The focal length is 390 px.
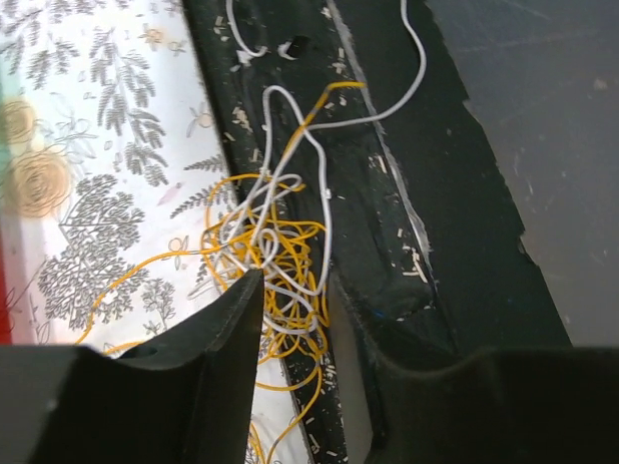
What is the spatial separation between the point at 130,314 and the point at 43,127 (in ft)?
0.40

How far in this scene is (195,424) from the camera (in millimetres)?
55

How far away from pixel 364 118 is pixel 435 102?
4.1 centimetres

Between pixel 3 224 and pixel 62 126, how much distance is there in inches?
2.55

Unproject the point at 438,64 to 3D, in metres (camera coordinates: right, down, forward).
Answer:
(0.074, -0.097, 0.228)

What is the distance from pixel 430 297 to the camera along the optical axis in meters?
0.21

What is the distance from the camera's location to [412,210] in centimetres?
21.5

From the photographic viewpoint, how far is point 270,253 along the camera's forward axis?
20.3 cm

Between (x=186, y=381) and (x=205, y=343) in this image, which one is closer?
(x=186, y=381)

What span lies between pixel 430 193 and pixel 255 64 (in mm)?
127

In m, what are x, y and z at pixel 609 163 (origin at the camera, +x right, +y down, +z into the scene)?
(0.165, -0.037, 0.218)

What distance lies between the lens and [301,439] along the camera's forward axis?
197 millimetres

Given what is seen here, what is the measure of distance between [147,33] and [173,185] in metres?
0.10

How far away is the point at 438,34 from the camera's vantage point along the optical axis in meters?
0.23

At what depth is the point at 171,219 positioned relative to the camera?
215 mm

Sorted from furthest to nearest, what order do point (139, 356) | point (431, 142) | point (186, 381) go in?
point (431, 142) > point (139, 356) > point (186, 381)

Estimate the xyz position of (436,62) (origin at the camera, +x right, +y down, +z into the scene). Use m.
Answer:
(0.073, -0.098, 0.229)

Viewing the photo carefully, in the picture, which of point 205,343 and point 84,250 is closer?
point 205,343

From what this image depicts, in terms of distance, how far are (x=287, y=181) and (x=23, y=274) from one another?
15.5cm

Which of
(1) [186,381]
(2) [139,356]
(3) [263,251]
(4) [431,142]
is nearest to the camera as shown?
(1) [186,381]

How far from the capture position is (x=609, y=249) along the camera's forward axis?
21.0cm

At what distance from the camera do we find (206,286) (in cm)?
20.9

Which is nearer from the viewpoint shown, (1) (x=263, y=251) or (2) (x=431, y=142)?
(1) (x=263, y=251)
